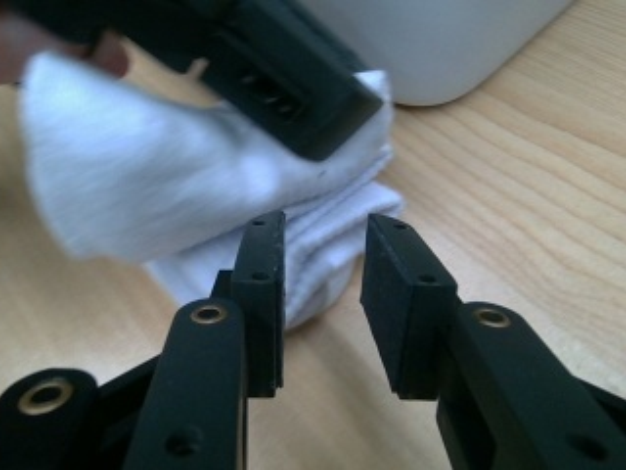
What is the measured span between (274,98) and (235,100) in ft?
0.033

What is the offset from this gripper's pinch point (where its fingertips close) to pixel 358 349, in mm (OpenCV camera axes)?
(11, 28, 16)

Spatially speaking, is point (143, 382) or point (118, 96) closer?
point (143, 382)

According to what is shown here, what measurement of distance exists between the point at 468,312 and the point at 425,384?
0.055 feet

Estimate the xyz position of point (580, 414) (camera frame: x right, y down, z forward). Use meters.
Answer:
(0.032, 0.021, 0.052)

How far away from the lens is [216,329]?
65 mm

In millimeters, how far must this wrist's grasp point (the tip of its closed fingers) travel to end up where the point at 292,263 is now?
12

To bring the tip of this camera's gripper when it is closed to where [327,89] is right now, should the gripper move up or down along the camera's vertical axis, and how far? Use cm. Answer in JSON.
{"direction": "up", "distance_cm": 4.1}

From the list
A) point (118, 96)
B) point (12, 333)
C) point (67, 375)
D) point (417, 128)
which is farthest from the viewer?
point (417, 128)

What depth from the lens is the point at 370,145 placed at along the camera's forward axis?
126mm

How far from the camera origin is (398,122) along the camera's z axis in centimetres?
17.2

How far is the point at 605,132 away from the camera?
163 mm

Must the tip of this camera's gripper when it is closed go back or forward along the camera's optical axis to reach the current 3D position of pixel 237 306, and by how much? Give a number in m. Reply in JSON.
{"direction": "back", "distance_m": 0.042}

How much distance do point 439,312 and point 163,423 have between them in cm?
4.7

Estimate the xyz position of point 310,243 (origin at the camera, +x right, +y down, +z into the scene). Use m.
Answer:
(-0.001, 0.002, 0.108)

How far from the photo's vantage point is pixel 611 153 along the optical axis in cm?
15.8

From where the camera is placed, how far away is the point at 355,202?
12.2 cm

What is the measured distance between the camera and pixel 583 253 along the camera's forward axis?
140mm

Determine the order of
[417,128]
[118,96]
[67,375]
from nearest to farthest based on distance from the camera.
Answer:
[67,375], [118,96], [417,128]

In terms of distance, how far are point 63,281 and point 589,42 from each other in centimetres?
23.3

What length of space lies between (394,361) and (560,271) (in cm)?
8.5

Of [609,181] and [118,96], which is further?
[609,181]

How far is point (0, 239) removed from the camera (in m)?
0.154

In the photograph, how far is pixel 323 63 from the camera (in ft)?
0.323

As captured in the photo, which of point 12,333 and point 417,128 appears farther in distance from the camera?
point 417,128

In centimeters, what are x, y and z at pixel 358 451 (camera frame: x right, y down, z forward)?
(1.2, 5.8, 11.5)

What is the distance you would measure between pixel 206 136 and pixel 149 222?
26mm
